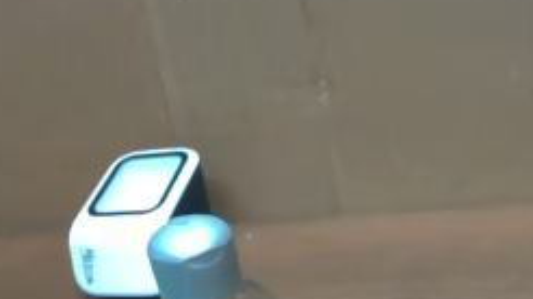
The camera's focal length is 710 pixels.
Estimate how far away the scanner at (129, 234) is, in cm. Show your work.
Real span ~ 14.7 cm
Opposite edges: (92, 295), (183, 148)
Span in pixels = sqrt((183 - 92)**2 + (295 - 148)**2) = 173 px
Distance = focal length * real span / span in pixels = 710 * 14.7 / 173 = 60.3 cm
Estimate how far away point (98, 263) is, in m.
0.565
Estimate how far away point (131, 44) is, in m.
0.634
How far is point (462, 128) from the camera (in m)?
0.588
